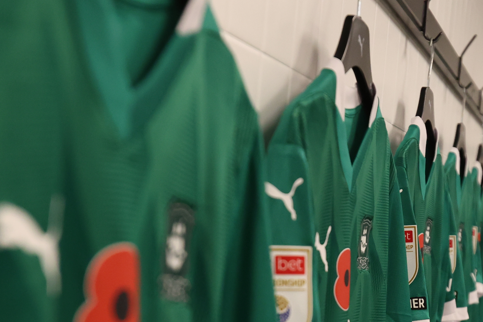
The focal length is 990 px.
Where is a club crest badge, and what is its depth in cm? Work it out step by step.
Location: (177, 251)
Opposite edges: (173, 301), (182, 201)
Size in the image = sqrt((182 - 173)^2 + (301 - 201)^2) = 100 px
True size ≈ 7.6 cm
Depth = focal length * true size / size in the image = 990 * 7.6 / 100 = 75.2 cm
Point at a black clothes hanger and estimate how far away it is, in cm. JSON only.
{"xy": [360, 43], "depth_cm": 116.5}
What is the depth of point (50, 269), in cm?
64.1
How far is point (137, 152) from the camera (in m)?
0.691
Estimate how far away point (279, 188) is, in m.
0.939
